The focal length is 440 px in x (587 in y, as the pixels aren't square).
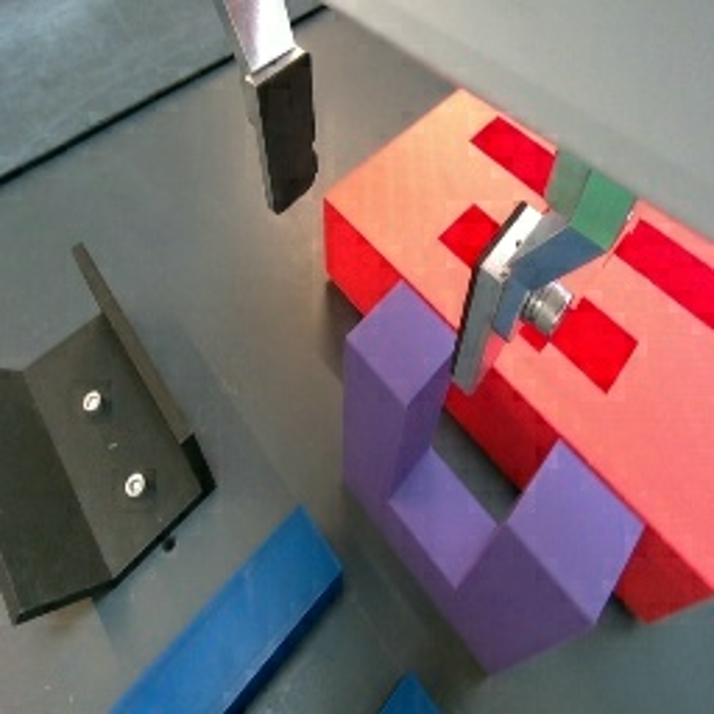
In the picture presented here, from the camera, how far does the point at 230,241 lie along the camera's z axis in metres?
0.31

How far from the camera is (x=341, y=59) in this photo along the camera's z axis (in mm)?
417

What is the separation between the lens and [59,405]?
245 millimetres

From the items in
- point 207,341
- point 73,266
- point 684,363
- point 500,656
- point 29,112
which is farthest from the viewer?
point 29,112

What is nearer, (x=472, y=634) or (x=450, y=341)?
(x=450, y=341)

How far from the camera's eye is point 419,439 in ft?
0.60

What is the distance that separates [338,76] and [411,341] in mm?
318

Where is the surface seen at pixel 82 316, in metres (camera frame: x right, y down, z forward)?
(-0.173, -0.020, 0.280)

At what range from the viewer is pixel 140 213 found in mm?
322

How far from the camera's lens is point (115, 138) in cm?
36.0

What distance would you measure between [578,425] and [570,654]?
8.3 cm

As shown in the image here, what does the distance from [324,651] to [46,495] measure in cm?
14.7

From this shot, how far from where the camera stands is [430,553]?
188 mm

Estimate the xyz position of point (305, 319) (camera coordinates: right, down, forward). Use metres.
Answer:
(-0.028, -0.018, 0.283)

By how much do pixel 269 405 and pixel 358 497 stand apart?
67 millimetres

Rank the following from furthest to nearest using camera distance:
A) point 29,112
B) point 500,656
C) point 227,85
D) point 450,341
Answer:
1. point 227,85
2. point 29,112
3. point 500,656
4. point 450,341

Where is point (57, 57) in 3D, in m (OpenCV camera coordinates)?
(-0.232, -0.179, 0.343)

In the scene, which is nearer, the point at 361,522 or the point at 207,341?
the point at 361,522

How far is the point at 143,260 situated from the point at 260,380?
0.12 meters

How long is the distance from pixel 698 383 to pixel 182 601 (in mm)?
259

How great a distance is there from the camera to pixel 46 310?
0.28 m

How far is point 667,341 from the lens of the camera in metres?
0.21
